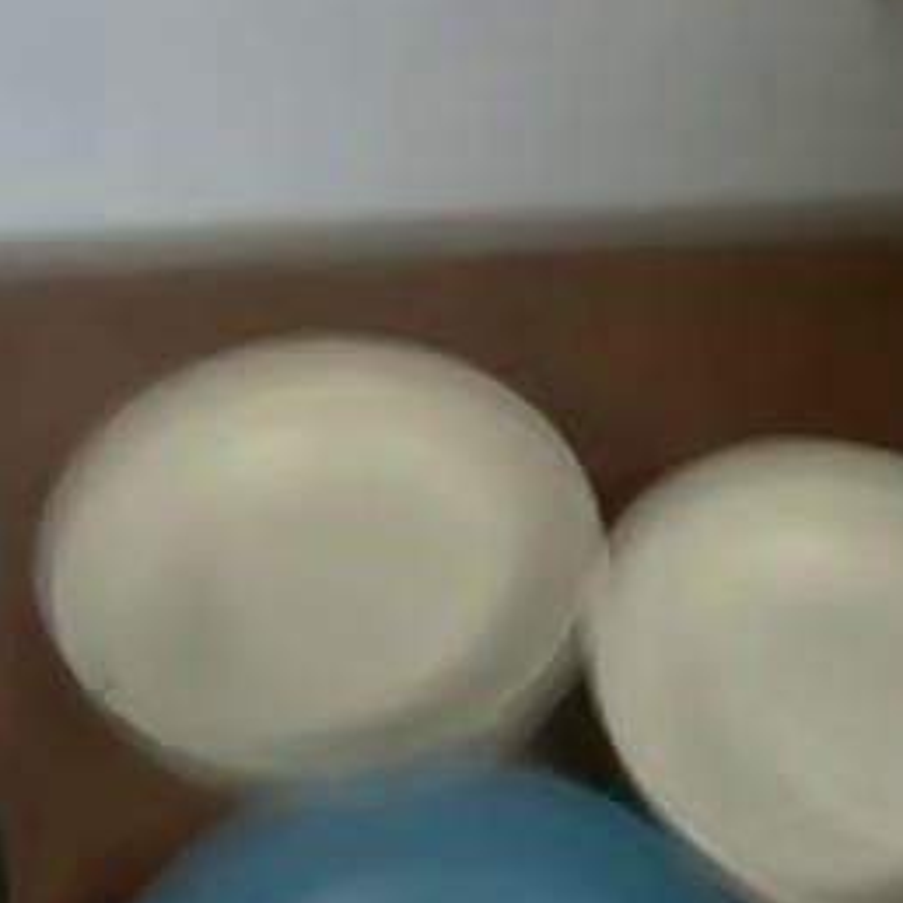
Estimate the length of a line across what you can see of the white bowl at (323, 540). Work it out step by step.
Real size ≈ 20.3 cm
Opposite edges: (45, 598), (598, 510)
Size in pixels = √((598 − 45)² + (598 − 510)²) = 560 px
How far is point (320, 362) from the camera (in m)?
0.506
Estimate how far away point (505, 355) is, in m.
0.585
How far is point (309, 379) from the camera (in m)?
0.502
